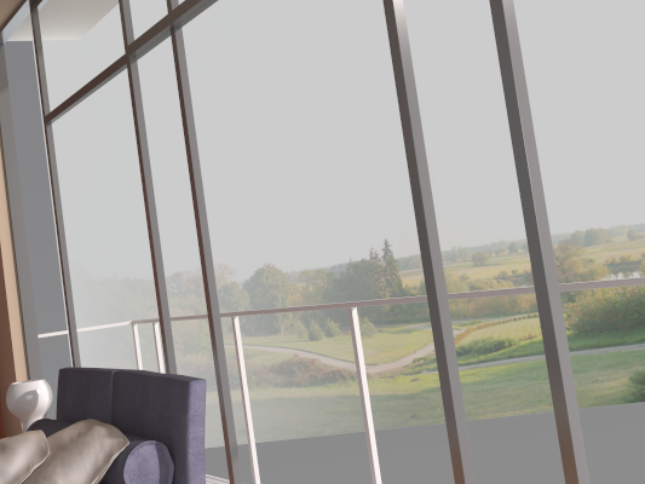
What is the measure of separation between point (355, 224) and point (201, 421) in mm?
20403

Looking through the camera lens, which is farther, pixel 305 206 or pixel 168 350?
pixel 305 206

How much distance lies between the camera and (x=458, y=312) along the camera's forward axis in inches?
928

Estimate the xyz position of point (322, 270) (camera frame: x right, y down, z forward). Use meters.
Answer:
(0.00, 0.63, 24.12)

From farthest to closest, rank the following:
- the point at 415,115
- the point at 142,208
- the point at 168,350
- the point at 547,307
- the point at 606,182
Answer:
the point at 142,208 → the point at 606,182 → the point at 168,350 → the point at 415,115 → the point at 547,307

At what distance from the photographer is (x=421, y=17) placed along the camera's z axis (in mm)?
23726

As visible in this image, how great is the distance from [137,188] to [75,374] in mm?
20434

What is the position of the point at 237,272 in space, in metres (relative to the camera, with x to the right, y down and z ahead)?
(-1.93, 0.70, 24.48)

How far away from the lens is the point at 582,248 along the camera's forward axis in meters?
23.1

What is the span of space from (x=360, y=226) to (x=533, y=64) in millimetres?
5158

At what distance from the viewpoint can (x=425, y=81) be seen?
2371 centimetres

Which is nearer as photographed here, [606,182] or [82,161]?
[606,182]

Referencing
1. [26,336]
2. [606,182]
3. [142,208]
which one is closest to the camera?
[26,336]

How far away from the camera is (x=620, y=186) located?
2295 centimetres

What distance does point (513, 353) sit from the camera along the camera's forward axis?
2335 cm

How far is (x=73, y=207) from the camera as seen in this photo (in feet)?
82.7

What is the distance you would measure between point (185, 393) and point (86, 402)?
45.3 inches

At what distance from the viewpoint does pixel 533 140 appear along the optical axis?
271cm

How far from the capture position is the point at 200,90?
2465cm

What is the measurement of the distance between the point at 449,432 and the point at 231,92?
22.0 m

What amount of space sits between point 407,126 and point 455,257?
2070cm

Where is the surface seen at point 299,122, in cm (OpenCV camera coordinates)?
(-52, -270, 2422)

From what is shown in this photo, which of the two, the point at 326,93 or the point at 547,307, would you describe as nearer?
the point at 547,307
